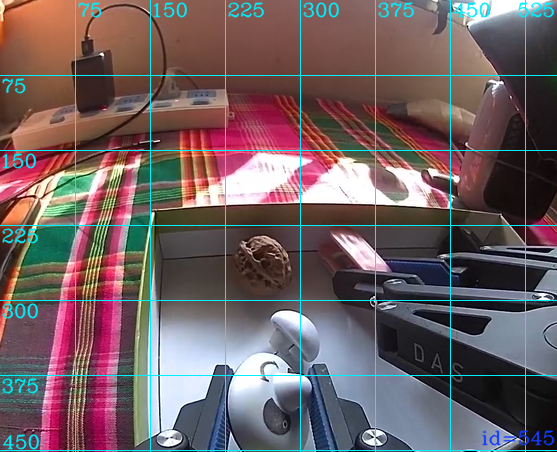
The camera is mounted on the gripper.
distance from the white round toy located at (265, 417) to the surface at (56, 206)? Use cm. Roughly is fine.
22
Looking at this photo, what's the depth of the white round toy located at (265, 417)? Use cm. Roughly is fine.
9
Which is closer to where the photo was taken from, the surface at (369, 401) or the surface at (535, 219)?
surface at (369, 401)
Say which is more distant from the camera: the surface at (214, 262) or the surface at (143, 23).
surface at (143, 23)
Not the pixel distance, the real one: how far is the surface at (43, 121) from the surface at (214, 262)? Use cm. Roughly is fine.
30
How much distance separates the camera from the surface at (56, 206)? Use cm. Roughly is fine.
21
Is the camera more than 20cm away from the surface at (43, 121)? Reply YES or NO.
YES
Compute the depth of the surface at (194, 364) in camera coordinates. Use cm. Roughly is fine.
13
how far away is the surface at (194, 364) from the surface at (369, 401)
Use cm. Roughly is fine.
8
